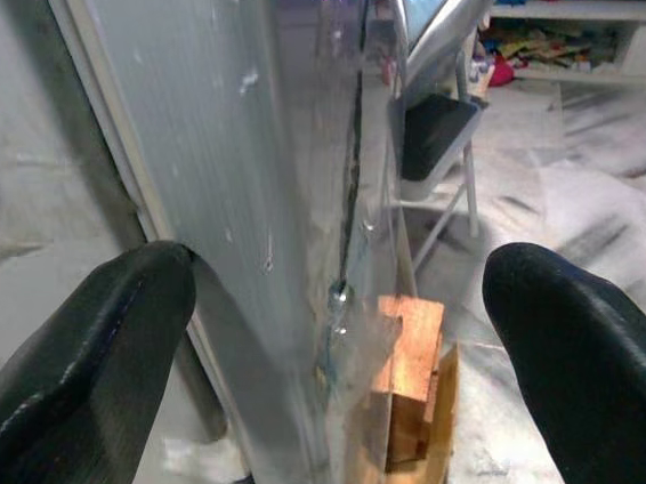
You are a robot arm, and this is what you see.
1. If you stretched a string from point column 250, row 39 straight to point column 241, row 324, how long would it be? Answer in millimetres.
Roughly 63 mm.
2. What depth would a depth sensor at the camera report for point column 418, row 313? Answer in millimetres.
Roughly 840 mm.
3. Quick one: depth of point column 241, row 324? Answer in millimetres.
Roughly 109 mm.
